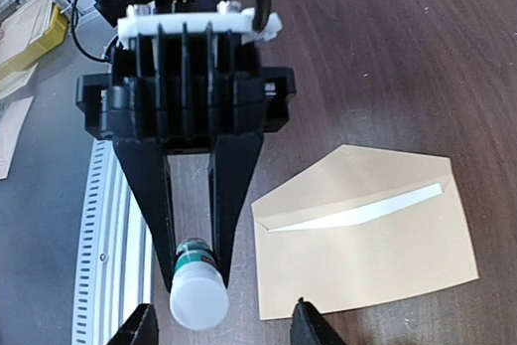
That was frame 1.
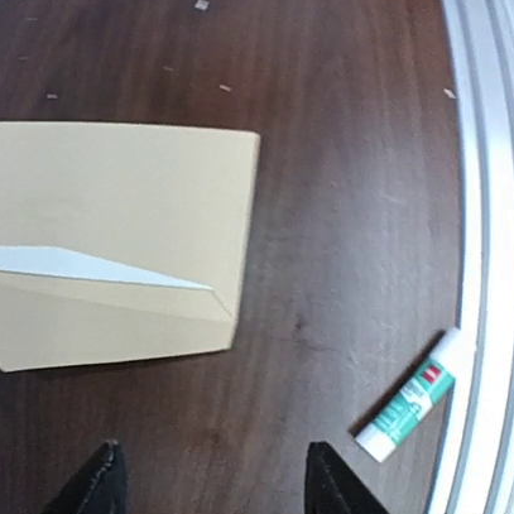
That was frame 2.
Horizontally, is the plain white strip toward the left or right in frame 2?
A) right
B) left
B
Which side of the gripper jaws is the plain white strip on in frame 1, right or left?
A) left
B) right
B
